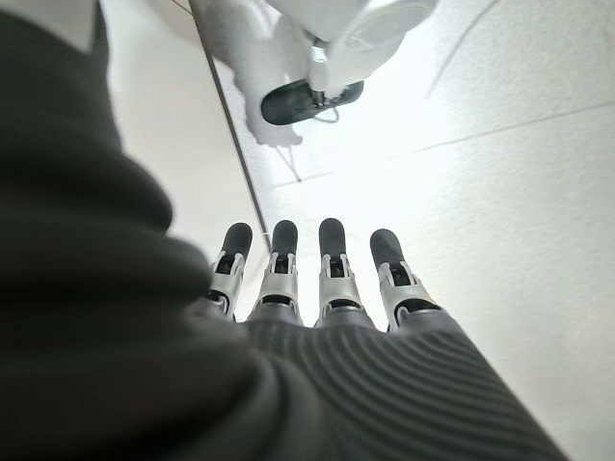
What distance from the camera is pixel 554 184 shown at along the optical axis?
0.521 m

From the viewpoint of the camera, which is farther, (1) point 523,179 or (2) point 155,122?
(1) point 523,179

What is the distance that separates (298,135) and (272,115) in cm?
5.9

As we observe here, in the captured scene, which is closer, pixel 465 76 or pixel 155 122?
pixel 155 122

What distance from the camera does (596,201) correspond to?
521mm

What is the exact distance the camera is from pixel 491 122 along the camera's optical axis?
50.1cm

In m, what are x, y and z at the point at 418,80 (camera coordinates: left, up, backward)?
(-0.181, 0.246, -0.491)

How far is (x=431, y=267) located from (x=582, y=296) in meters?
0.281

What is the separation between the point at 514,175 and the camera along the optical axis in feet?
1.716

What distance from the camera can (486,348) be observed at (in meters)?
0.628

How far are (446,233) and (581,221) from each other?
0.219 m

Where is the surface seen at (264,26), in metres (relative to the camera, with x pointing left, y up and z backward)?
(0.072, 0.343, -0.482)

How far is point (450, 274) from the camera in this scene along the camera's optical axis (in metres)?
0.587

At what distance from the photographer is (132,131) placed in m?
0.243

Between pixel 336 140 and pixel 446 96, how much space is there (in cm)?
18.7

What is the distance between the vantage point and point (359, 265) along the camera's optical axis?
59.8cm

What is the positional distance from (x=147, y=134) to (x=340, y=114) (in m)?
0.347

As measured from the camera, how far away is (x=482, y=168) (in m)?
0.524

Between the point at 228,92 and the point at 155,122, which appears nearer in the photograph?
the point at 155,122

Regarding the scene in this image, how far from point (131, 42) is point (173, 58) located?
76 millimetres

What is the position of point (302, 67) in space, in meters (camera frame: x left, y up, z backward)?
(0.010, 0.279, -0.499)
